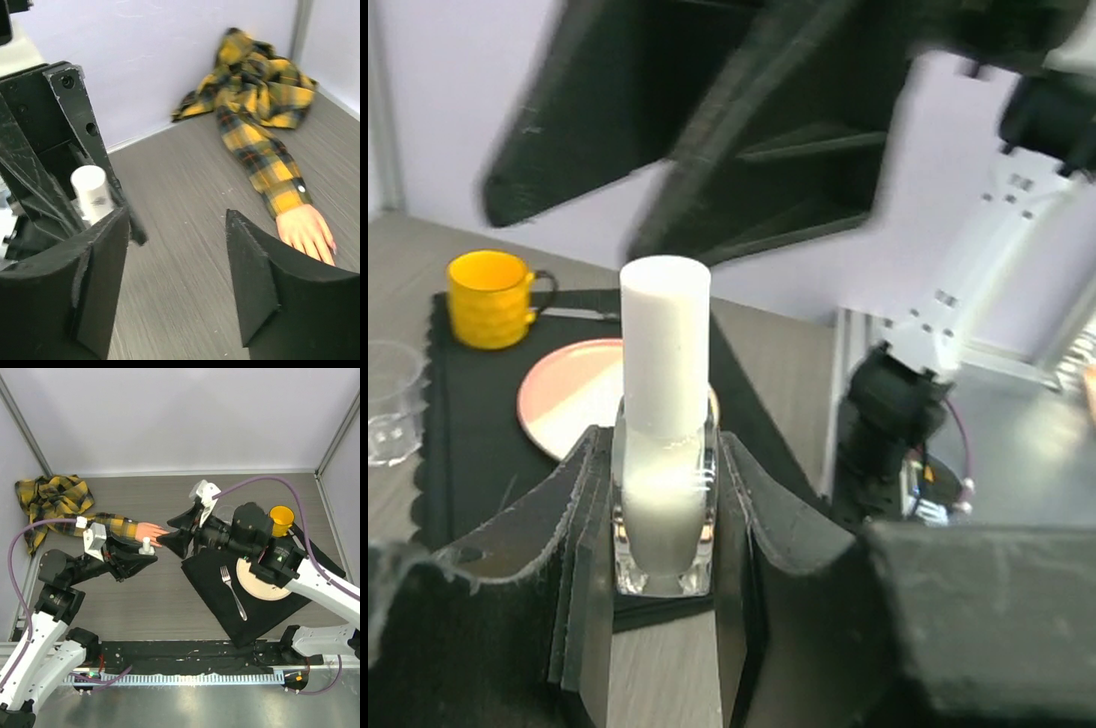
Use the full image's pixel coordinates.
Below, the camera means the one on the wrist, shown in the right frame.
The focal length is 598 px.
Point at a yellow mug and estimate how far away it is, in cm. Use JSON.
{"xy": [488, 298], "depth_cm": 63.5}
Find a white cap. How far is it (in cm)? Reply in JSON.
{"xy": [666, 346], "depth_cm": 10.0}
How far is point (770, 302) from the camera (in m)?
0.91
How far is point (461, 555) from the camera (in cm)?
7.3
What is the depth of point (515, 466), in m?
0.56
